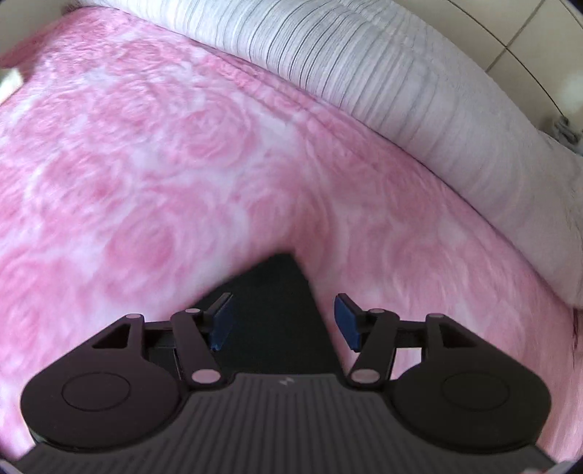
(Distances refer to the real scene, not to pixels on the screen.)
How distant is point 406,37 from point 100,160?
47.4 centimetres

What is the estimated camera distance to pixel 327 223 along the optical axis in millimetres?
267

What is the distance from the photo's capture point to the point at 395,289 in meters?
0.259

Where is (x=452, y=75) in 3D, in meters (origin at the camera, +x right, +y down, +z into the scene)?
(0.260, -0.246, 0.315)

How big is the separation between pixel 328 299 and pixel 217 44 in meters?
0.385

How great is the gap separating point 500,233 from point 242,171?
423 mm

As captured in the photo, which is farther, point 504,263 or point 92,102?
point 504,263

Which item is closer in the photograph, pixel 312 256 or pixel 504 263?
pixel 312 256

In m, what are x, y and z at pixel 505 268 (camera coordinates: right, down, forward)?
(0.352, 0.058, 0.330)

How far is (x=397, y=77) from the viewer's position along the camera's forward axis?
294mm

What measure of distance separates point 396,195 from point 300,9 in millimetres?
291

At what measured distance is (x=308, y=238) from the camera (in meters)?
0.255

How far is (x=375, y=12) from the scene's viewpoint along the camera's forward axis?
347 mm

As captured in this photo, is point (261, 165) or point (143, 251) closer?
point (143, 251)

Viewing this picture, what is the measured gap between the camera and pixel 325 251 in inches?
10.00

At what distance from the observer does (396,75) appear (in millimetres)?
293

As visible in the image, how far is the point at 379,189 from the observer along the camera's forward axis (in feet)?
1.002

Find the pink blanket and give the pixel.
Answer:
[145, 164]
